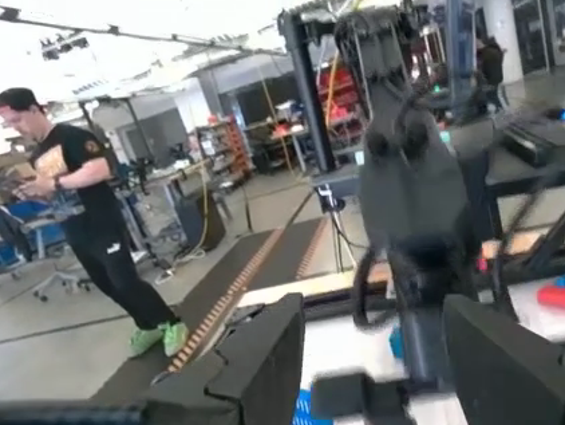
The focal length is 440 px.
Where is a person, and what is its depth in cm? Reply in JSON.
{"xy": [85, 220], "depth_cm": 230.6}
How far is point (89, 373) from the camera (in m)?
2.720
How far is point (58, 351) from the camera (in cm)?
314.6
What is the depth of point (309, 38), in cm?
106.5
